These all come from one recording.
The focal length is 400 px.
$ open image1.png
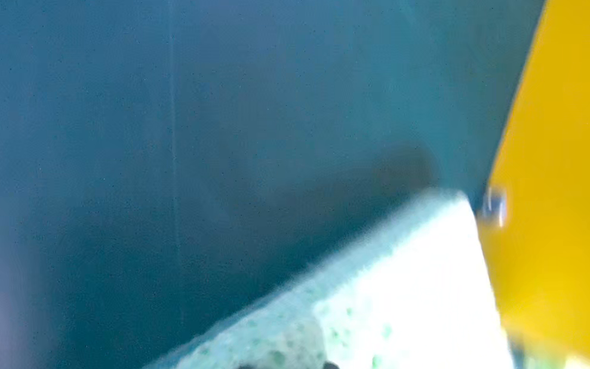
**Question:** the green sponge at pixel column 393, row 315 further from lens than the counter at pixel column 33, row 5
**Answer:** yes

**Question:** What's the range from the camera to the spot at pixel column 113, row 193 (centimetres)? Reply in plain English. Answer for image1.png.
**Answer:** Along the camera's viewing axis, the spot at pixel column 113, row 193 is 9.2 cm out.

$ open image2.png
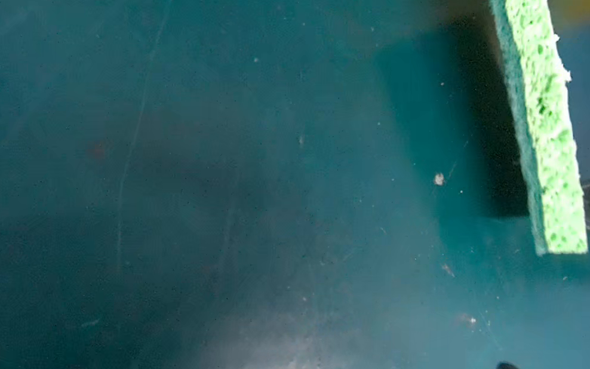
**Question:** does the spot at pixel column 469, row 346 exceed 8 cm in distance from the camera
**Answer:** yes

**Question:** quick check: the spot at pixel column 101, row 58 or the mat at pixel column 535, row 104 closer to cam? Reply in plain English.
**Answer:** In the depth comparison of the spot at pixel column 101, row 58 and the mat at pixel column 535, row 104, the closer one is the spot at pixel column 101, row 58.

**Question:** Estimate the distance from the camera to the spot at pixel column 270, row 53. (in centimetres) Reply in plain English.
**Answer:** The spot at pixel column 270, row 53 is at a depth of 15.2 cm.

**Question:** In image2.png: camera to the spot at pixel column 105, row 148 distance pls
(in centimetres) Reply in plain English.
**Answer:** From the lens, the spot at pixel column 105, row 148 is about 12.3 cm away.

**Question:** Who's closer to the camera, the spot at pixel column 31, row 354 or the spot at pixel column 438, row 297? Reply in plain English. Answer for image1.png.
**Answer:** Between the spot at pixel column 31, row 354 and the spot at pixel column 438, row 297, the one that comes first in depth is the spot at pixel column 31, row 354.

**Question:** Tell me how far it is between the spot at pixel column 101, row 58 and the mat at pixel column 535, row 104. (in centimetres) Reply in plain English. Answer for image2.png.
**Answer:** A straight line from the spot at pixel column 101, row 58 to the mat at pixel column 535, row 104 would be 17.8 cm long.

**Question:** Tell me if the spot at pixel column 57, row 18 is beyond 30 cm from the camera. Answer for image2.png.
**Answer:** no

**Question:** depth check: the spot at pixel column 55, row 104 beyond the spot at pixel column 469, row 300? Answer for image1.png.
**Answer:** no

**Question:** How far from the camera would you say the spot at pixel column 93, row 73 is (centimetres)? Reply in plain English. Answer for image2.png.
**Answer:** From where the picture was taken, the spot at pixel column 93, row 73 is about 12.2 cm away.

